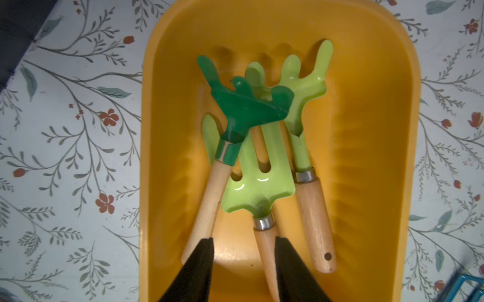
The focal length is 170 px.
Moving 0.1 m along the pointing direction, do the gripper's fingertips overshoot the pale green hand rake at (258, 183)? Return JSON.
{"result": true}
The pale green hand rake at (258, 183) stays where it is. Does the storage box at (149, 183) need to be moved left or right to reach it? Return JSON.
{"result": "right"}
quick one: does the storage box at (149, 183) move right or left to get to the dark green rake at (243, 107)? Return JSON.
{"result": "right"}
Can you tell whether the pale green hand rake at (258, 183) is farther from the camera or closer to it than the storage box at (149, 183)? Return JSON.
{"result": "farther"}
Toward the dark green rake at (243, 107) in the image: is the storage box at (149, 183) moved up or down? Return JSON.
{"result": "up"}
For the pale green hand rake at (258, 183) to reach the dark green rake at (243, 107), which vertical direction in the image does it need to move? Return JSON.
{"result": "up"}
